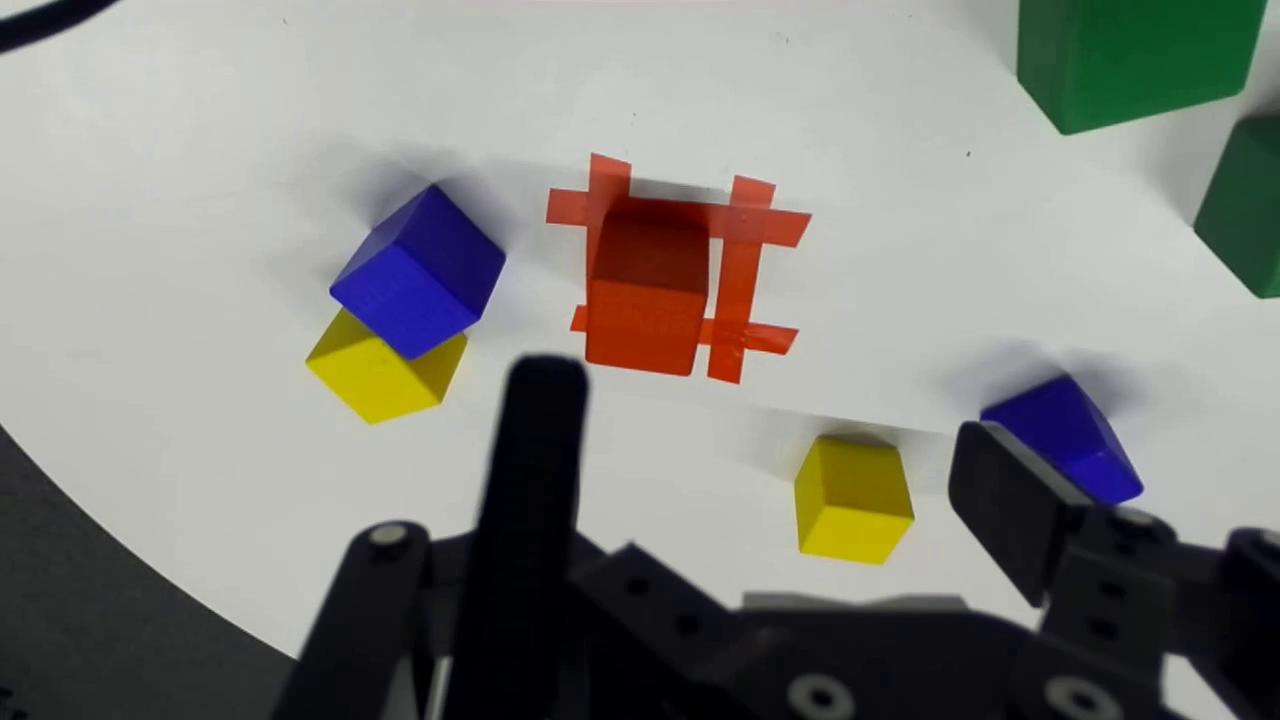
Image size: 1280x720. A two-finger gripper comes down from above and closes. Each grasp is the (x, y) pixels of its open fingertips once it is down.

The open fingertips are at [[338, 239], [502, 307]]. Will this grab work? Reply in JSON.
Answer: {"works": true}

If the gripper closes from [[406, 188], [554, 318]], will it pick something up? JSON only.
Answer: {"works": false, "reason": "off_balance"}

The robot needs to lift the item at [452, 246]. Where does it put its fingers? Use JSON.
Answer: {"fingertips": [[333, 248], [473, 366]]}

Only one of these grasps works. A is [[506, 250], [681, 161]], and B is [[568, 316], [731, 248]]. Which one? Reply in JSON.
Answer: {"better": "B", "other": "slips"}

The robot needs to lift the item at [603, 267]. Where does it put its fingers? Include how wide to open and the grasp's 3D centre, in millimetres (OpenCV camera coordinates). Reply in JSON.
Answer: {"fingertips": [[572, 280], [724, 301]], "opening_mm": 70, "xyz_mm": [9, -31, 314]}

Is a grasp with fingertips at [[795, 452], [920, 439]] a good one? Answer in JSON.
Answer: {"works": false, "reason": "slips"}

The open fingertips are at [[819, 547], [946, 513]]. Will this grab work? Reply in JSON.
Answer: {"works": false, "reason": "slips"}

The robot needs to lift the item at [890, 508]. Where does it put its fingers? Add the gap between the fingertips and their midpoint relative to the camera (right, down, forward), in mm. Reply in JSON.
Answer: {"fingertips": [[786, 514], [913, 472]], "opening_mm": 81, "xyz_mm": [129, 80, 406]}

